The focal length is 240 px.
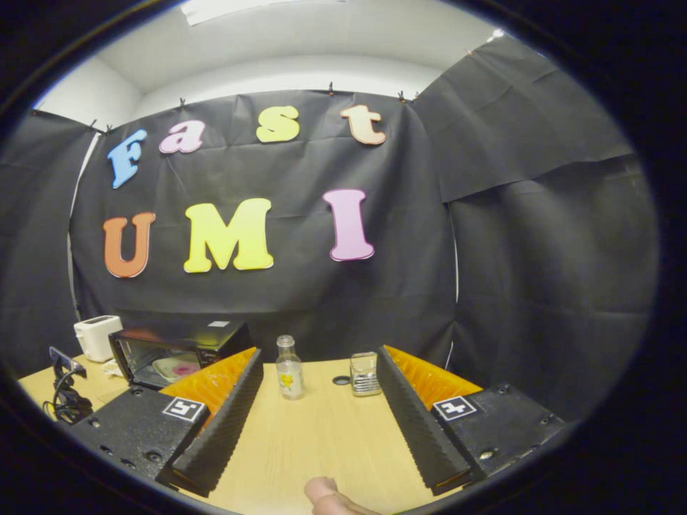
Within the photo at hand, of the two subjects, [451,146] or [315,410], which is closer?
[315,410]

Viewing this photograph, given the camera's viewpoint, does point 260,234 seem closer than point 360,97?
Yes

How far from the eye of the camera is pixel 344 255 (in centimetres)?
83.6

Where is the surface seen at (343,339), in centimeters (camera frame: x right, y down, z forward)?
(0.5, 34.7, 81.2)

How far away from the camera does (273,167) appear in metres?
0.840

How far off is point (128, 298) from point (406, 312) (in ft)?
3.877

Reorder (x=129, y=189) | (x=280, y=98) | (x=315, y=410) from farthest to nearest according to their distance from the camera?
(x=280, y=98), (x=129, y=189), (x=315, y=410)

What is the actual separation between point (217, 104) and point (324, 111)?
569 millimetres

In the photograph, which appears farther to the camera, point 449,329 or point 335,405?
point 449,329

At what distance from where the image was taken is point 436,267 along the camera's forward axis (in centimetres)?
87.8

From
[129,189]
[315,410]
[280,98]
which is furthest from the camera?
[280,98]

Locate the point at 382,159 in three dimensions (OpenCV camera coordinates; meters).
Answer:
(0.179, -0.479, 0.899)

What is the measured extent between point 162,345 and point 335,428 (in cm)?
43.4

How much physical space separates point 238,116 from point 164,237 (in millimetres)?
734

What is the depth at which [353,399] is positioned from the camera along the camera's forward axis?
0.452 metres

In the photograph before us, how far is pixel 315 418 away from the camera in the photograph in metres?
0.374

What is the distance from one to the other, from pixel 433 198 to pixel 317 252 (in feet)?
1.865

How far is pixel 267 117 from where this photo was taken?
0.855 meters

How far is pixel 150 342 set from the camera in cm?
35.6

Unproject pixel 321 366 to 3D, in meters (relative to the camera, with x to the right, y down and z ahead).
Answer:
(-0.059, 0.389, 0.645)

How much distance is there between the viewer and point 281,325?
781 mm

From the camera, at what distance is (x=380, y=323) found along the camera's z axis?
2.746ft

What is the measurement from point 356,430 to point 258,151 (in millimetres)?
1106
